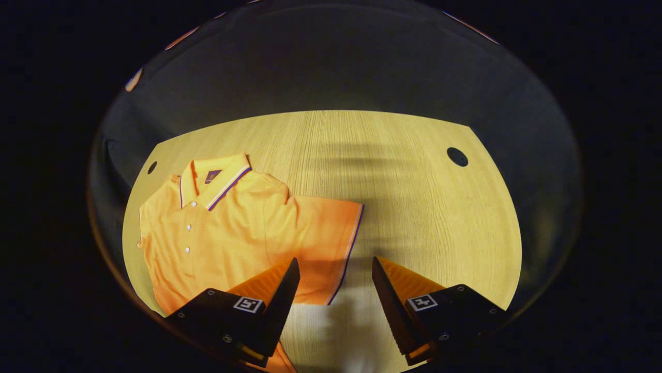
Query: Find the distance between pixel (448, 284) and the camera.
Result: Its depth is about 14.2 cm.
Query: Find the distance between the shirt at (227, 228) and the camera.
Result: Its depth is about 18.2 cm.
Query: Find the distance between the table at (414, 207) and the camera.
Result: Its depth is about 20.4 cm.
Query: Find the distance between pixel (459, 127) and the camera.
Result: Its depth is about 30.8 cm.
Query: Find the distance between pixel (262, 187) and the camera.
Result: Its depth is about 21.9 cm.
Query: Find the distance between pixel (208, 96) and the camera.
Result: Its depth is about 24.1 cm.
